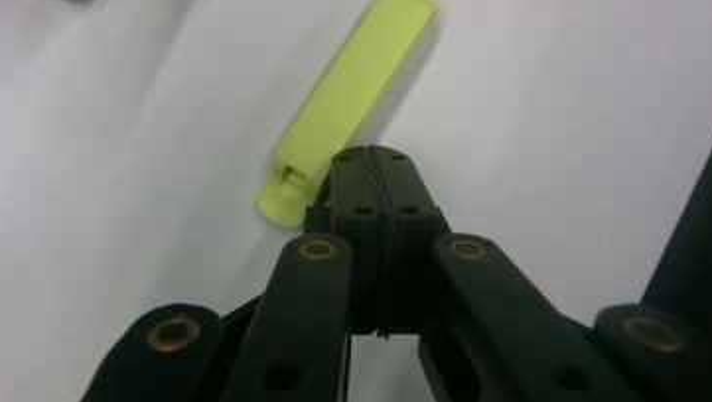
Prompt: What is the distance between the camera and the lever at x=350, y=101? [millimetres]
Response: ~104 millimetres

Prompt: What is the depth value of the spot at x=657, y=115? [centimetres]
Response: ~11.6 centimetres

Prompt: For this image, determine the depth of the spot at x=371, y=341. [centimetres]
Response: ~11.0 centimetres

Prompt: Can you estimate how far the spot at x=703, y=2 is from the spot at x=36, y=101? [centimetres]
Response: ~17.5 centimetres

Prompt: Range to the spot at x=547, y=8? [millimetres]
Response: ~113 millimetres

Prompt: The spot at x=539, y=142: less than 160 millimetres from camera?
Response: Yes

